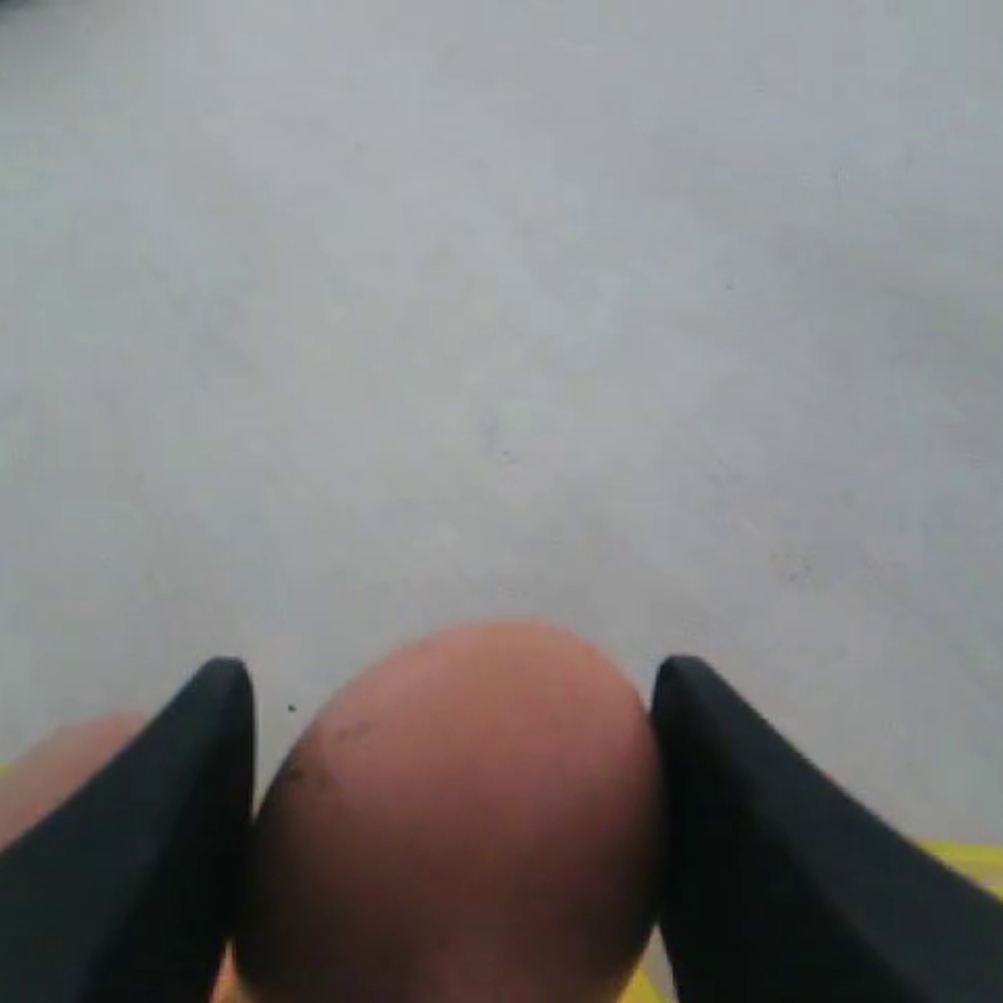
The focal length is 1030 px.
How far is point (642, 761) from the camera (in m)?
0.100
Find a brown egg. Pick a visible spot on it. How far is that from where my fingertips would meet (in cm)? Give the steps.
Where the fingertips would meet: at (455, 732), depth ≈ 12.0 cm
Brown egg: at (456, 847), depth ≈ 8.7 cm
Forward = object depth - fingertip depth = 8.7 - 12.0 = -3.3 cm
Right of the fingertips ≈ 0.0 cm
Down from the fingertips ≈ 0.1 cm
Straight-line distance = sqrt(forward^2 + right^2 + down^2) = sqrt((-3.3)^2 + 0.0^2 + 0.1^2) = 3.3 cm
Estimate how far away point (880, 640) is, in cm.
19.6
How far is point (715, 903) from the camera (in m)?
0.094
